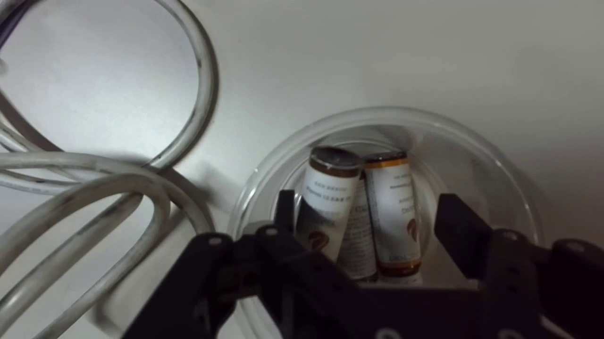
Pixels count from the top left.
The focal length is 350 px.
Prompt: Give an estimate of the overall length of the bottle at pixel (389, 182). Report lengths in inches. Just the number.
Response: 2.7

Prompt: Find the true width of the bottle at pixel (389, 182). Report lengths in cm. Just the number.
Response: 2.4

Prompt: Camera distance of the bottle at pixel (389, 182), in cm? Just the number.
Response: 18.4

